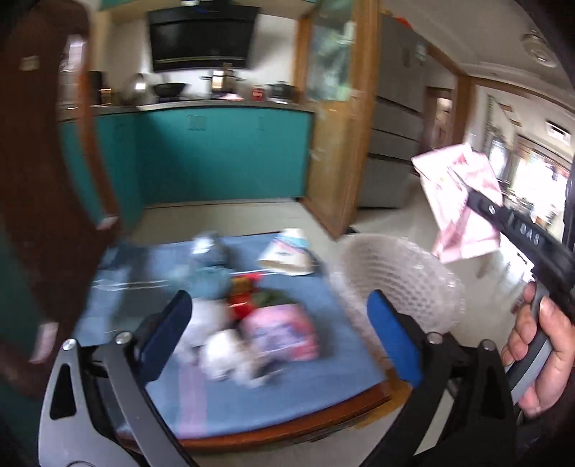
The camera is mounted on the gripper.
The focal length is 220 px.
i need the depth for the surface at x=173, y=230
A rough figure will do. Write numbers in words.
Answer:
One hundred twenty-seven centimetres.
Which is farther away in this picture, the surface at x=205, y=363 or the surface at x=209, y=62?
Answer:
The surface at x=209, y=62.
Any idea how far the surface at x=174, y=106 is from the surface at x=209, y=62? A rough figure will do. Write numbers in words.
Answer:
Sixty-two centimetres.
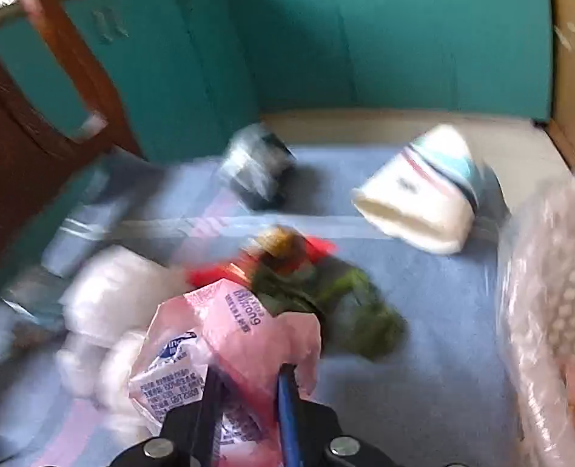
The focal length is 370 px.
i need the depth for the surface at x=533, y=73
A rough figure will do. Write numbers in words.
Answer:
One hundred thirteen centimetres.
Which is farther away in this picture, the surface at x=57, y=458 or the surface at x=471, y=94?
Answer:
The surface at x=471, y=94.
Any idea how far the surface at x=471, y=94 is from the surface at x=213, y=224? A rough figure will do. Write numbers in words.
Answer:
One hundred thirty-eight centimetres.
